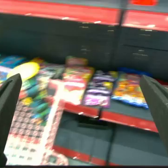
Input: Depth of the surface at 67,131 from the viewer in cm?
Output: About 97.9 centimetres from the camera.
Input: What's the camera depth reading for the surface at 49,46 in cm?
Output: It's about 84.9 centimetres away.
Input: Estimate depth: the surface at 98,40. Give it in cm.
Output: That's 77.4 centimetres.
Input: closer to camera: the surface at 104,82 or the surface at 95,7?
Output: That would be the surface at 95,7.
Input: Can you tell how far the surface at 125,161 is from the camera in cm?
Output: Its depth is about 90.3 centimetres.
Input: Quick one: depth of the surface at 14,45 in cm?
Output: I'd say 89.0 centimetres.
